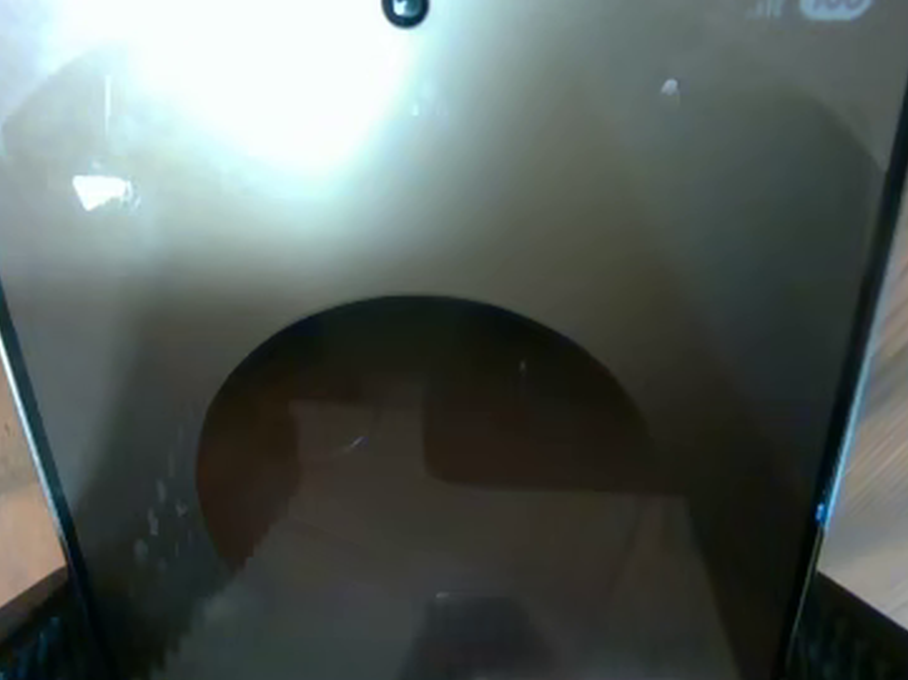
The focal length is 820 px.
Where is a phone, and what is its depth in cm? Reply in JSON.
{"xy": [430, 191], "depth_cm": 7.0}
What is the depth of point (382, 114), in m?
0.07
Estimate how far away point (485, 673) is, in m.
0.09
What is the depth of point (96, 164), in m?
0.07
